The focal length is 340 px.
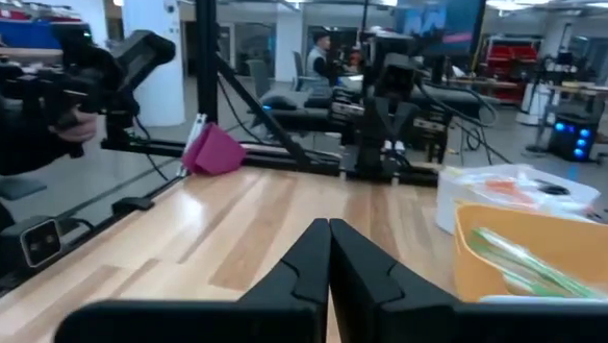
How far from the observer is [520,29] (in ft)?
14.909

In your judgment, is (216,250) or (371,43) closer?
(216,250)

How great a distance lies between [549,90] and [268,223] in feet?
17.434

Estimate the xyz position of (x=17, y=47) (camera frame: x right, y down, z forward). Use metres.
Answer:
(-2.516, -1.087, 2.897)

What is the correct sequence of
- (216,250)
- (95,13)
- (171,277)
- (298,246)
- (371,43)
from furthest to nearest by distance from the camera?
(95,13) → (371,43) → (216,250) → (171,277) → (298,246)

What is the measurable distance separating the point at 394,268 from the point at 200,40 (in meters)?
0.712

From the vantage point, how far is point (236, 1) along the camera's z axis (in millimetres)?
4136

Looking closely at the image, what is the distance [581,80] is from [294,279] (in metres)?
5.711

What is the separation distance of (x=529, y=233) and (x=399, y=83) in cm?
26.4

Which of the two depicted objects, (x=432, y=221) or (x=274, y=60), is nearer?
(x=432, y=221)

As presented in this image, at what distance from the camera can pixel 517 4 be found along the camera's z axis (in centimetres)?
446.9

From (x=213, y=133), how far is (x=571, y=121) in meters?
5.115

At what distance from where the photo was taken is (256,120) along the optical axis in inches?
33.23

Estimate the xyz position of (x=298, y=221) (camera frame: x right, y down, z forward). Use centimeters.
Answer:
(-0.9, 7.7, 52.4)

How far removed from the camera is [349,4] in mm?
4072

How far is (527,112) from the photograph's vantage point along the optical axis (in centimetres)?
466.6

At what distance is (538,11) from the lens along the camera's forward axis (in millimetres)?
4447

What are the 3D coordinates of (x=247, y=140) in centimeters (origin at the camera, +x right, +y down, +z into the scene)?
(-14.5, -8.0, 86.3)

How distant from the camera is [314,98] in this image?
1159 mm

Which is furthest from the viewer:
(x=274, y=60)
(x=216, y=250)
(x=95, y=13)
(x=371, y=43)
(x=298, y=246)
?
(x=274, y=60)

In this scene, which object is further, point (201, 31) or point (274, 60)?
point (274, 60)

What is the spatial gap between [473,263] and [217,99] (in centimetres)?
58.6

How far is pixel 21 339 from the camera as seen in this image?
11.16 inches
